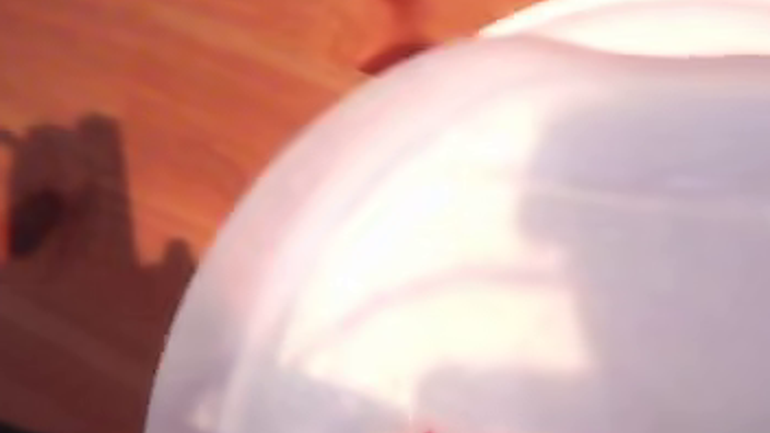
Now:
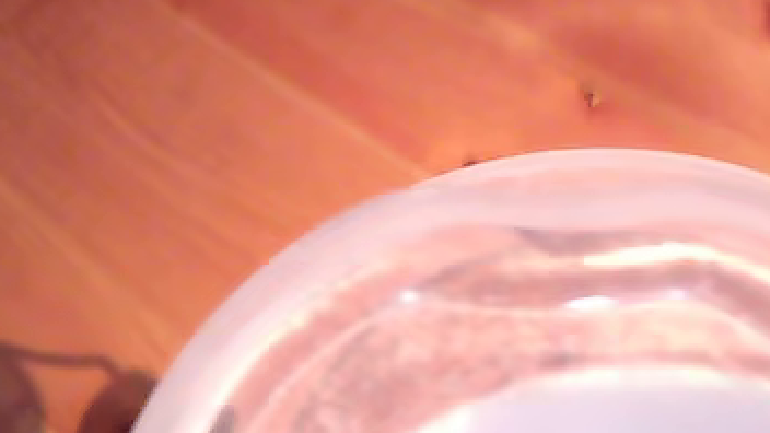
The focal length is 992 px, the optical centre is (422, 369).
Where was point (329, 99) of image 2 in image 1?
out of view
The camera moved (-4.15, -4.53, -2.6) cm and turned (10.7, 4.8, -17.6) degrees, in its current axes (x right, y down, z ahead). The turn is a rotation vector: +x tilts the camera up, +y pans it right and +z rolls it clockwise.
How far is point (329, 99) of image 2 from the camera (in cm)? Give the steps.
In image 1: out of view, so can't triangulate
Estimated depth ≈ 33.2 cm
